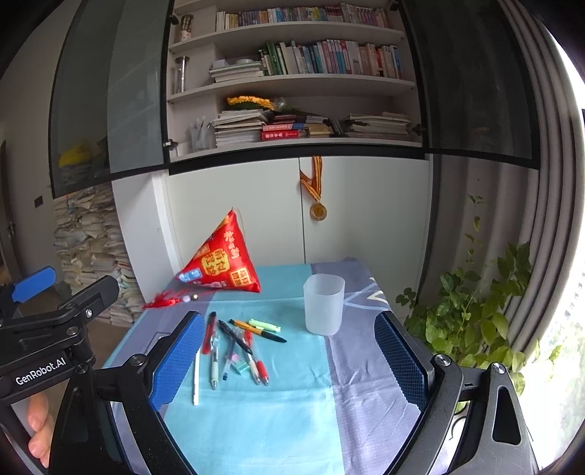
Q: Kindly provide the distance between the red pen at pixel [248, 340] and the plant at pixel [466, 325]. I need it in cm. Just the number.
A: 56.7
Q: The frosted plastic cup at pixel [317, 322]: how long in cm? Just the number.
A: 11.3
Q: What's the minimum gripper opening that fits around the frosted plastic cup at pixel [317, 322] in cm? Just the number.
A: 6.6
